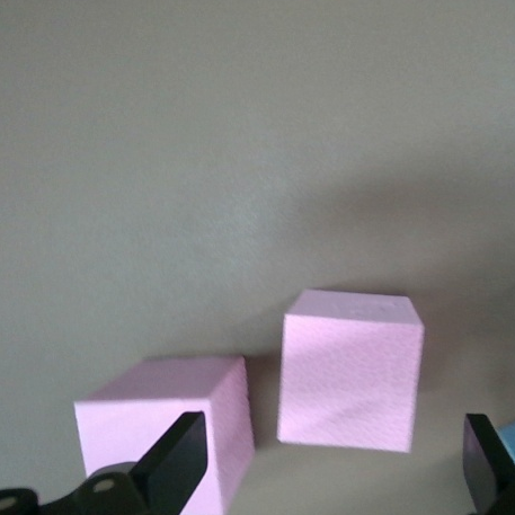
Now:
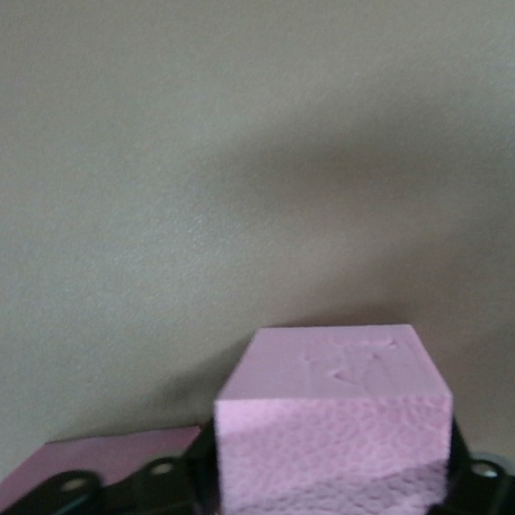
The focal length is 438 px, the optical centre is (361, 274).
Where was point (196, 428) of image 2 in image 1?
[241, 358]
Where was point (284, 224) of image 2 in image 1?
[311, 222]
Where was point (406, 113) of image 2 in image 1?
[397, 152]
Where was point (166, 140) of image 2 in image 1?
[239, 162]
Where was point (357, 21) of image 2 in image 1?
[368, 92]
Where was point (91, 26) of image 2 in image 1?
[200, 90]
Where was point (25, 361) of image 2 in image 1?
[134, 302]
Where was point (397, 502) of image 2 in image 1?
[368, 390]
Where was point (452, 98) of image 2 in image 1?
[428, 144]
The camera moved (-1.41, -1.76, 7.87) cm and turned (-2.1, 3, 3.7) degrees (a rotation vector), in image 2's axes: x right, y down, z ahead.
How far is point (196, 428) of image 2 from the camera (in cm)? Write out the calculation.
Match in image 1: (241, 358)
Lens distortion: small
Without the rotation = (241, 358) rotated by (2.1, -3, -3.7) degrees = (222, 351)
Shift in y = 351 − 428 = -77 px
Pixels from centre = 351 − 274 = 77 px
Depth = (focal length × move down − pixels from centre × move ahead) ÷ shift = (438 × (-1.76) − 77 × 7.87) ÷ (-77) = (-770.88 − 605.99) ÷ (-77) = -1376.87 ÷ (-77) = 17.9 cm
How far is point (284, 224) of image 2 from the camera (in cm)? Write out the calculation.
Match in image 1: (311, 222)
Lens distortion: small
Without the rotation = (311, 222) rotated by (2.1, -3, -3.7) degrees = (283, 209)
Shift in y = 209 − 224 = -15 px
Pixels from centre = 209 − 274 = -65 px
Depth = (focal length × move down − pixels from centre × move ahead) ÷ shift = (438 × (-1.76) − (-65) × 7.87) ÷ (-15) = (-770.88 − (-511.55)) ÷ (-15) = -259.33 ÷ (-15) = 17.3 cm
